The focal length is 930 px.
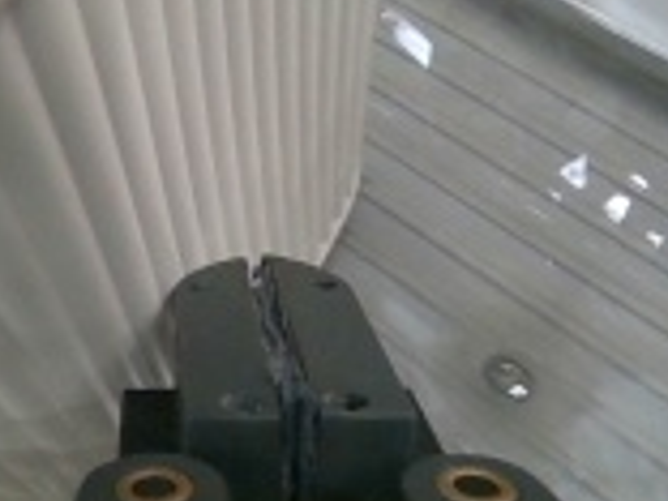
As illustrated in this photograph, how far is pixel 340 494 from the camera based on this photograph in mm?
79

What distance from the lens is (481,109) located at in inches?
7.30

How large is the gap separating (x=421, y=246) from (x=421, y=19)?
0.05 m

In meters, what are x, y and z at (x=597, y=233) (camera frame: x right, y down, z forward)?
(0.045, -0.003, 0.175)

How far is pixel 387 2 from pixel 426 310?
0.224 ft

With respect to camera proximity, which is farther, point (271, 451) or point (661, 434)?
point (661, 434)

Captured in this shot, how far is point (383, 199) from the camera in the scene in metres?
0.18

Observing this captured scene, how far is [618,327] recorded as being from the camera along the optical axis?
0.547ft

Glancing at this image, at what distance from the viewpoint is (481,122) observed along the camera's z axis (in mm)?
184

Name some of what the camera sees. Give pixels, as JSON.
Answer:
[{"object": "ribbed white bottle", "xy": [87, 156]}]

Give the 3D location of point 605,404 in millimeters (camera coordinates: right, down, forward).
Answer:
(43, 25, 160)

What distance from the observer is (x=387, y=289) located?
0.17 metres

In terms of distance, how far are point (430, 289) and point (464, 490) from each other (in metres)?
0.10

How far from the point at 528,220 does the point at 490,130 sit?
0.02 meters

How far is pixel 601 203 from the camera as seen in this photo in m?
0.18

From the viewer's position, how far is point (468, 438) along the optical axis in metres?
0.16
